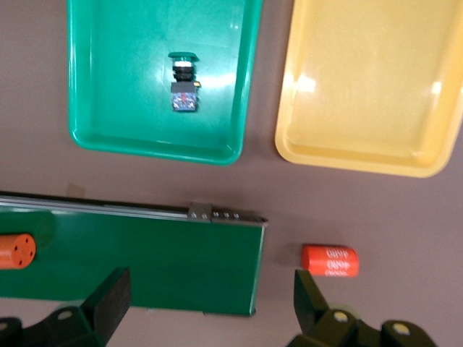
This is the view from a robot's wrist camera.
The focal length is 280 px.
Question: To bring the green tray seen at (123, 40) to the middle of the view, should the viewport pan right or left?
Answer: left

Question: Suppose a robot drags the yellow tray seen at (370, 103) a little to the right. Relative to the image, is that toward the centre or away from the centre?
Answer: away from the centre

